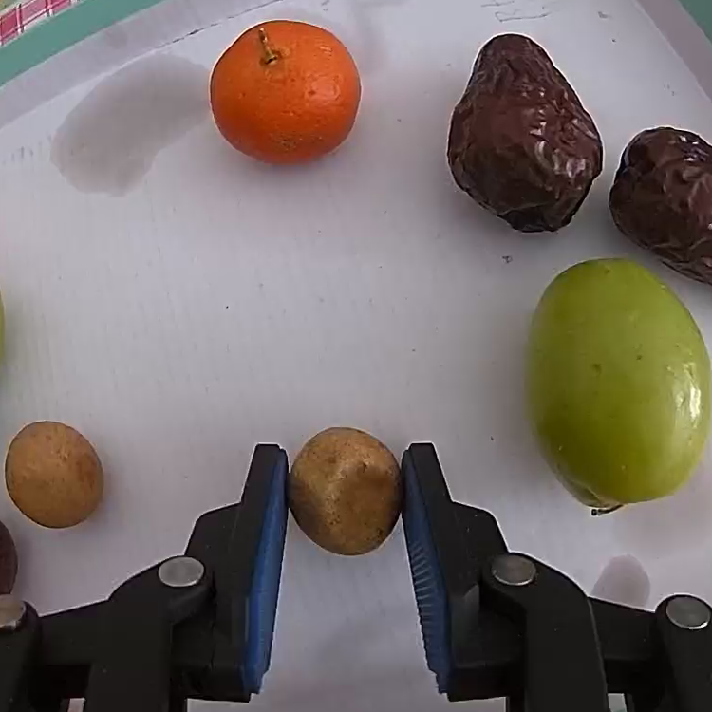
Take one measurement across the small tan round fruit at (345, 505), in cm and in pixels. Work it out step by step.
True size: about 2.6 cm
Opposite edges: (345, 427), (345, 555)
Apparent size = 555 - 427 = 128 px
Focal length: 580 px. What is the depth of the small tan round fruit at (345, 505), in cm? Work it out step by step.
Depth = focal length * true size / apparent size = 580 * 2.6 / 128 = 11.8 cm
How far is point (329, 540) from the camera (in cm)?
10.9
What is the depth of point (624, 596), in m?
0.113
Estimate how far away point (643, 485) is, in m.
0.091
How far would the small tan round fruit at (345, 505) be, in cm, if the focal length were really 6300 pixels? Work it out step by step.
Depth = focal length * true size / apparent size = 6300 * 2.6 / 128 = 128.0 cm
